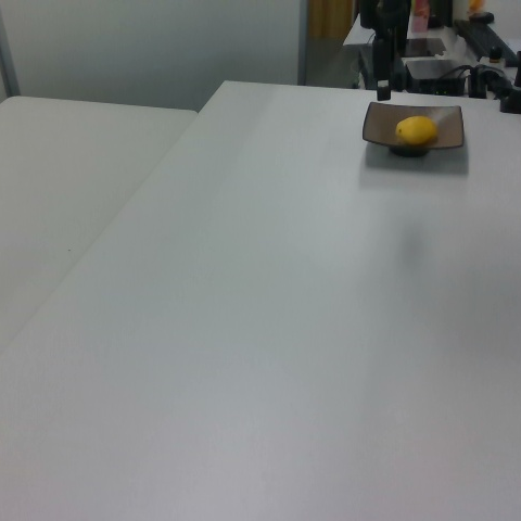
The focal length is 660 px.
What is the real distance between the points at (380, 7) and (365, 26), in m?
0.04
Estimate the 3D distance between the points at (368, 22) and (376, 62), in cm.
7.0
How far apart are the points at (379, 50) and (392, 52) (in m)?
0.04
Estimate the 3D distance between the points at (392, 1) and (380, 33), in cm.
5.0
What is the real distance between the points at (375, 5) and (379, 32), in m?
0.04
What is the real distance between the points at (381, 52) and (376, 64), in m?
0.02
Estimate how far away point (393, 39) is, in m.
1.09
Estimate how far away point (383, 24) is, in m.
1.06
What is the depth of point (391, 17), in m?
1.05
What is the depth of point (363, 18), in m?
1.08
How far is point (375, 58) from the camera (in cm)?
105.9
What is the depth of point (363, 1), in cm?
106.6
